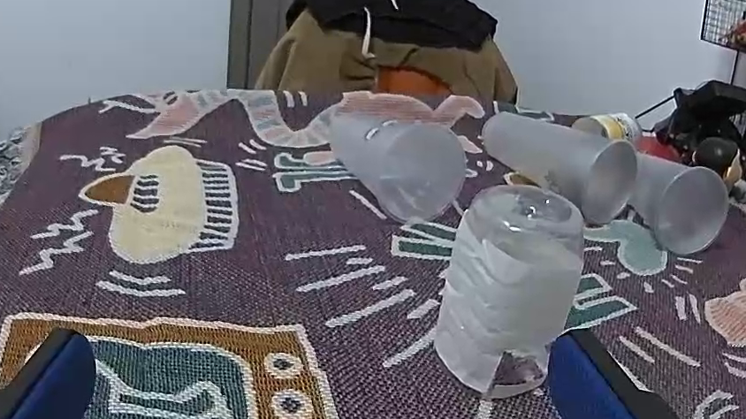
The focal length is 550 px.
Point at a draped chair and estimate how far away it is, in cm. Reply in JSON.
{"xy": [393, 48], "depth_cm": 129.6}
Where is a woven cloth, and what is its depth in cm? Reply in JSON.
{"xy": [181, 267], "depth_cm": 37.0}
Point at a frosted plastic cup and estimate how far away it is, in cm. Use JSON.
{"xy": [561, 160], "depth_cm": 51.0}
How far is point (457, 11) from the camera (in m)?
1.281
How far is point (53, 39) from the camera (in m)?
1.717
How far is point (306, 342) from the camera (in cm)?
30.6
